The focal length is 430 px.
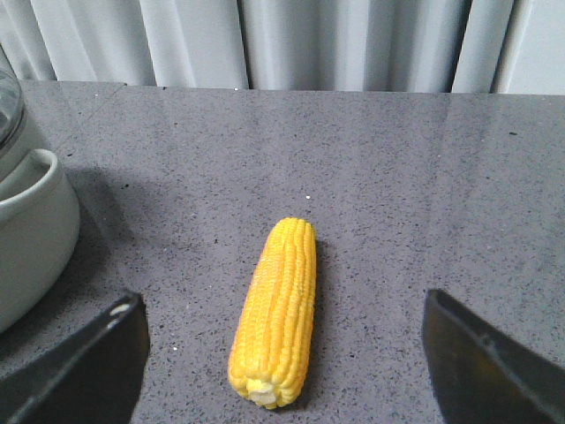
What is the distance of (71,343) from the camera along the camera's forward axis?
88 millimetres

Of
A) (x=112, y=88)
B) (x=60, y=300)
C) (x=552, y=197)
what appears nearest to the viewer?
(x=60, y=300)

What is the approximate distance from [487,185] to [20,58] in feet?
2.440

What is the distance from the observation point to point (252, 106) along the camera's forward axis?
0.619 m

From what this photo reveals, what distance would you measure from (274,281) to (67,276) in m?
0.204

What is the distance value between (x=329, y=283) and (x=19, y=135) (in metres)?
0.266

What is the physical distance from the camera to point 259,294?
0.999 feet

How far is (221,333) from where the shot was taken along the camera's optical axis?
0.334 meters

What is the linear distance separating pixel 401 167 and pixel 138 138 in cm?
33.7

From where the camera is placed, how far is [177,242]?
415mm

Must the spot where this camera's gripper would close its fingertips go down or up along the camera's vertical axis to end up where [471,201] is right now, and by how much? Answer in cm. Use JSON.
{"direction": "up", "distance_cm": 3.3}

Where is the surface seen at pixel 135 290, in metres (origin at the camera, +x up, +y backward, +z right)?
(-0.075, -0.374, -0.129)

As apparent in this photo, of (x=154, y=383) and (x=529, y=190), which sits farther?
(x=529, y=190)

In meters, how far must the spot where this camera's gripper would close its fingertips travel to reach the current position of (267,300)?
0.182

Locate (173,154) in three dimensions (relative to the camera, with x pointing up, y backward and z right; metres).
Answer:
(0.060, -0.536, -0.139)

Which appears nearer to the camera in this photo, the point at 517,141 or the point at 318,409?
the point at 318,409

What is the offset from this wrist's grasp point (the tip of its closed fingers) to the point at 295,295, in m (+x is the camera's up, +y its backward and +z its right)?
(-0.033, -0.186, 0.006)

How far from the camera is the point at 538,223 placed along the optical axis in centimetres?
40.3

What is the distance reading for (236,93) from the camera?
65.4 centimetres

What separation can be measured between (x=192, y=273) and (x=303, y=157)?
0.201 metres

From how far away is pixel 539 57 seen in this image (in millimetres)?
563

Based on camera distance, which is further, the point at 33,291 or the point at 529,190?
the point at 529,190

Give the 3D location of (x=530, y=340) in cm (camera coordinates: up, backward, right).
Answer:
(-9.9, -31.5, 17.6)

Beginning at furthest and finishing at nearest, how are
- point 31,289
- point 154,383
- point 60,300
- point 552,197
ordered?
point 552,197 → point 60,300 → point 31,289 → point 154,383

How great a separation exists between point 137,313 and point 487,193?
0.412 metres

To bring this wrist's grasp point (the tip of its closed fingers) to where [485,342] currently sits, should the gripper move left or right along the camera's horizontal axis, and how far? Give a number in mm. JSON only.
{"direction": "right", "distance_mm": 39}

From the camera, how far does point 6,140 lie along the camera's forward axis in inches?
12.14
